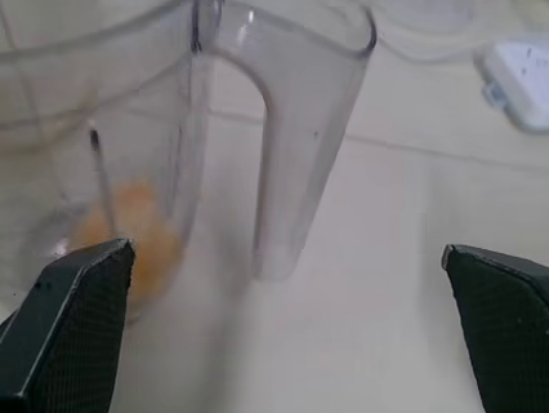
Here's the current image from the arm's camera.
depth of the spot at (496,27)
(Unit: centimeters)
roughly 48.3 cm
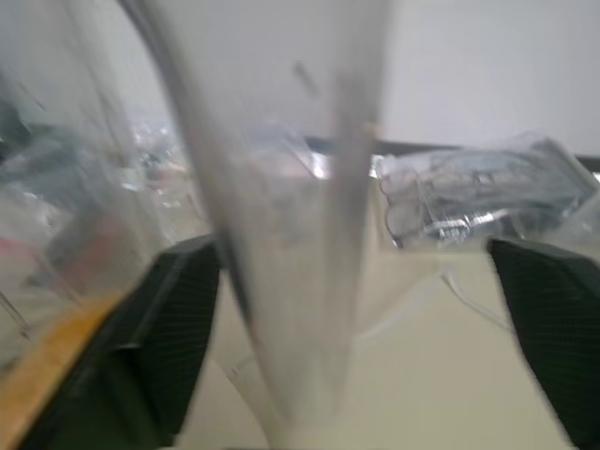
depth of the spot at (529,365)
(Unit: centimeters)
roughly 8.5 cm
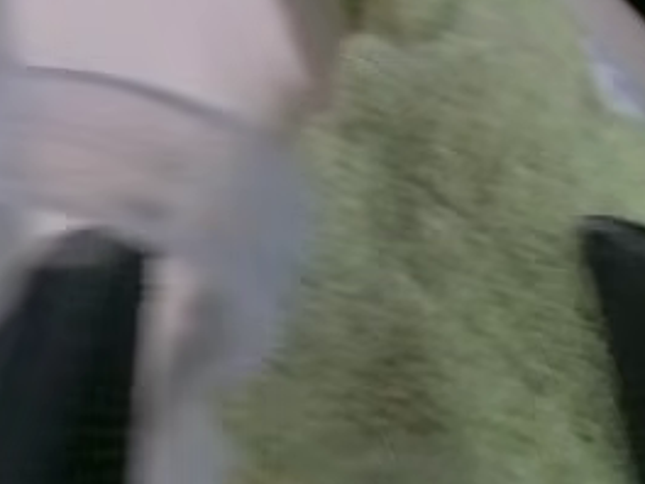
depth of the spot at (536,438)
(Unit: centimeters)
roughly 11.2 cm
